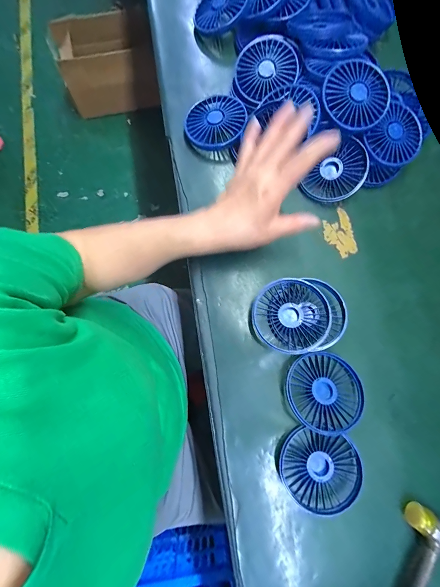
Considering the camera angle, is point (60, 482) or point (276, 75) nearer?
point (60, 482)

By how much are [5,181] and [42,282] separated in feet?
3.96

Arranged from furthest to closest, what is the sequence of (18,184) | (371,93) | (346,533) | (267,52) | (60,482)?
(18,184) → (267,52) → (371,93) → (346,533) → (60,482)

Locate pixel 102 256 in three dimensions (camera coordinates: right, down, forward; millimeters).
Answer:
(-140, -44, 313)

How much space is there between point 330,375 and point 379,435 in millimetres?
106

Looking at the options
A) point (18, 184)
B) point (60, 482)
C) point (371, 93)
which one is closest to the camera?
point (60, 482)

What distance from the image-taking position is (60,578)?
16.5 cm

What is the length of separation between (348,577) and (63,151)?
1.48 m

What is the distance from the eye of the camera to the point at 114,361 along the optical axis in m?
0.26

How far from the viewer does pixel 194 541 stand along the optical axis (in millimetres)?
672

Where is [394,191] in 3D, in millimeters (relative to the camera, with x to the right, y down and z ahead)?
(248, -144, 373)

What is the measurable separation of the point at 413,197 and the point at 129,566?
0.54 m

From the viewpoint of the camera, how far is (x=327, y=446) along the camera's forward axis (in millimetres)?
295

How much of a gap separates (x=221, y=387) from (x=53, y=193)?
117.0 centimetres

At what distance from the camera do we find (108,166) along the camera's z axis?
3.735 ft

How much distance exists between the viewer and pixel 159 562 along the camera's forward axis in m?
0.63

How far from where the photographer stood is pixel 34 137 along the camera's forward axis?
112.5 cm

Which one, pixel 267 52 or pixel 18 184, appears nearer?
pixel 267 52

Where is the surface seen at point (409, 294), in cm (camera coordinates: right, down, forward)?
(26.0, 0.2, 36.1)

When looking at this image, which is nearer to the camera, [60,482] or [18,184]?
[60,482]

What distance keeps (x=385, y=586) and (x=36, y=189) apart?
1429mm

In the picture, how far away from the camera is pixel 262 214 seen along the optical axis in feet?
0.88

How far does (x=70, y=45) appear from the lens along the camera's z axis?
1.04 meters
